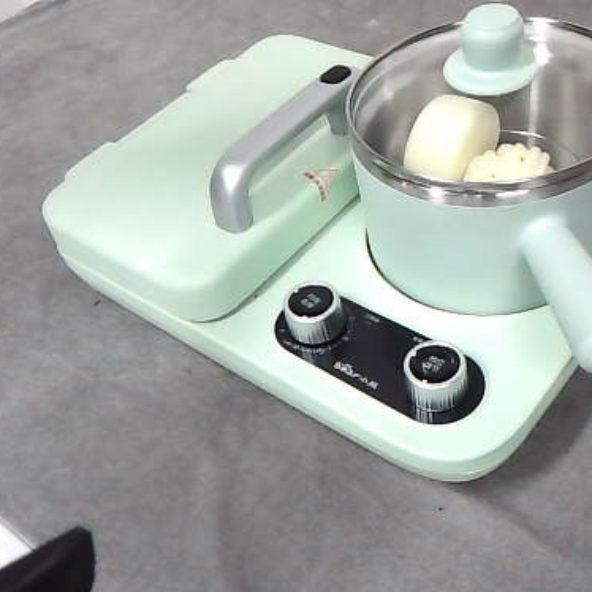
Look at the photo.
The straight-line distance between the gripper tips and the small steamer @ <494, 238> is 266 mm.
